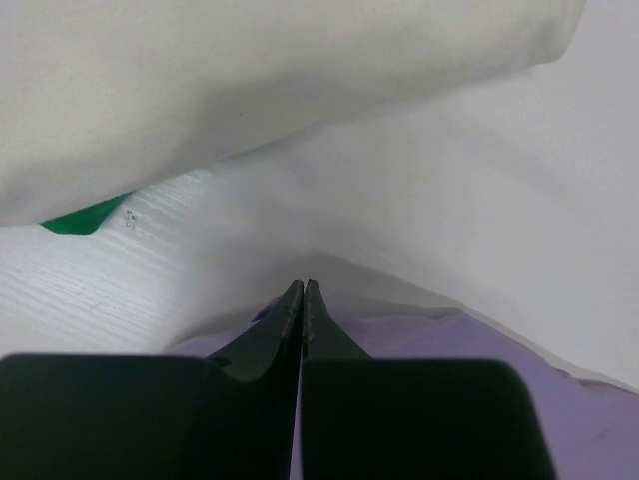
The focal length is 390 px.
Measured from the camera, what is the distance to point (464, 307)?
20.2cm

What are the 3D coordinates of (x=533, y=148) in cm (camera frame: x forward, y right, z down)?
(18.7, 10.3, -4.6)

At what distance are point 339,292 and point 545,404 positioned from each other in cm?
15.0

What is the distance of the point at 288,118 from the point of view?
0.424ft

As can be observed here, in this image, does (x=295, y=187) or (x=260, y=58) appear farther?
(x=295, y=187)

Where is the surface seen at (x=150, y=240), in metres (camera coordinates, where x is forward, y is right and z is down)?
(0.165, -0.071, -0.001)

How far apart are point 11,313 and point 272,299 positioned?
10.8 centimetres

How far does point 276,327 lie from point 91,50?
0.283 feet

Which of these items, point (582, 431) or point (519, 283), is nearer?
point (519, 283)

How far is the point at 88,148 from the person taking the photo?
0.360 ft

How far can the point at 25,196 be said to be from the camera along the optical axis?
0.382ft

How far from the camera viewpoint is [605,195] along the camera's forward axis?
201 mm

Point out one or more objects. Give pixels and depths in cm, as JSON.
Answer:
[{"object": "green t-shirt", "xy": [85, 215], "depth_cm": 14.2}]

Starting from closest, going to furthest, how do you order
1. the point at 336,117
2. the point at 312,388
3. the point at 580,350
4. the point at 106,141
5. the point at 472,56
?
the point at 312,388 → the point at 106,141 → the point at 472,56 → the point at 336,117 → the point at 580,350

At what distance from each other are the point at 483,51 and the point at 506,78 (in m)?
0.06

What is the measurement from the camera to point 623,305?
223 mm

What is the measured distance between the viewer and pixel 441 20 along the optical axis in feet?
0.39

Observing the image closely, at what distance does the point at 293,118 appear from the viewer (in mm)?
130
